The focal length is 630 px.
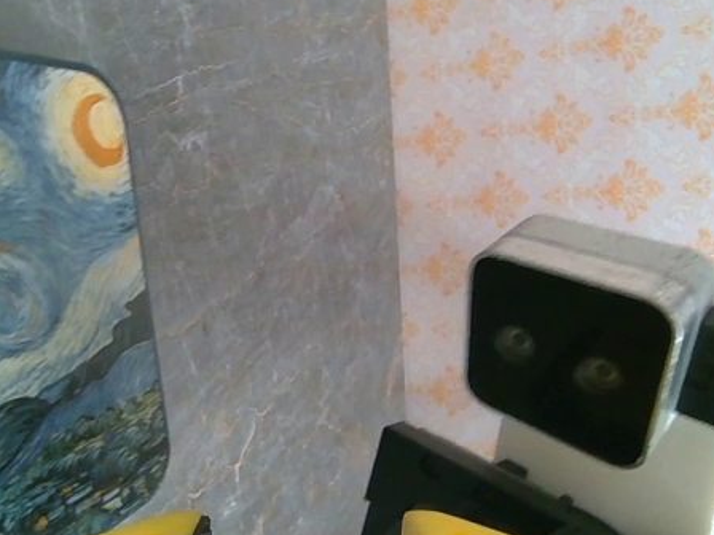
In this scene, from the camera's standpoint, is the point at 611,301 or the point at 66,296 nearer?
the point at 611,301

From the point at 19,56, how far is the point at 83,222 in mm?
43

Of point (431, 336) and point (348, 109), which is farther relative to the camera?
point (431, 336)

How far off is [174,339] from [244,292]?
0.075 metres

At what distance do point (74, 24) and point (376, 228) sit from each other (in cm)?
38.1

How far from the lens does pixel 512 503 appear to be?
147 mm

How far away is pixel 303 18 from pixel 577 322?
1.323 feet

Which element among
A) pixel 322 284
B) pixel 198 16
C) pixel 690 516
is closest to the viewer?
pixel 690 516

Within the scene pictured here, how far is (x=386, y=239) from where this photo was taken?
63.3 centimetres

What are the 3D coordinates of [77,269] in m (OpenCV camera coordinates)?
(-0.074, 0.000, 0.160)

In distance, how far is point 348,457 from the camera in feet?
1.730

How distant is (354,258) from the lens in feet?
1.809

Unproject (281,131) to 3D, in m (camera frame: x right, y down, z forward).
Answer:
(-0.052, -0.093, 0.431)

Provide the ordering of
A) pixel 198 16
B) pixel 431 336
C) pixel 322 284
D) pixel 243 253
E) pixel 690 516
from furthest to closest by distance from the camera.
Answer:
pixel 431 336 > pixel 322 284 > pixel 243 253 > pixel 198 16 > pixel 690 516

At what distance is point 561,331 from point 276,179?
31.8cm

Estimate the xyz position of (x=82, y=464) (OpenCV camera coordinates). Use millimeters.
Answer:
(-73, 52, 158)

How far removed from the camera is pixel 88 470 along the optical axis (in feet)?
0.524

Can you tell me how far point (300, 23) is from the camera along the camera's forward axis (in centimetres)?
46.4

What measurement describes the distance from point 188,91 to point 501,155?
1.409 feet

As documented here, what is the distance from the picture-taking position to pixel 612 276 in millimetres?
121

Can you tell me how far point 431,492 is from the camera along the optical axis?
159mm

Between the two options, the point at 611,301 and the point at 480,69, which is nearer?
the point at 611,301

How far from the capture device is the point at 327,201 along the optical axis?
19.76 inches
